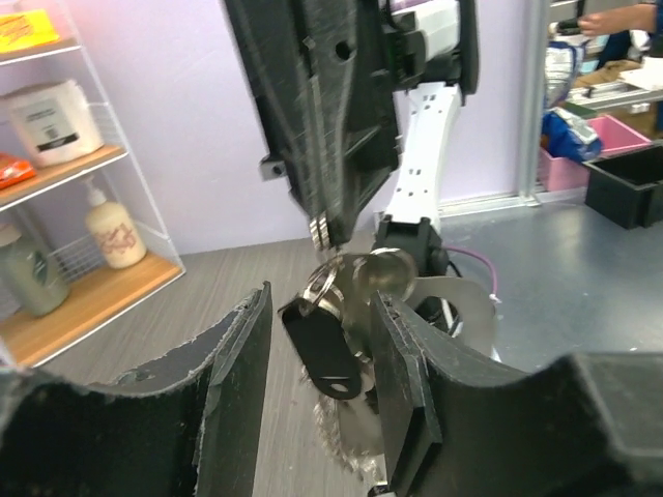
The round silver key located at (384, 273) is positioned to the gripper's right.
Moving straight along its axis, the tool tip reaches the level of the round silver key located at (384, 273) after 0.8 cm.
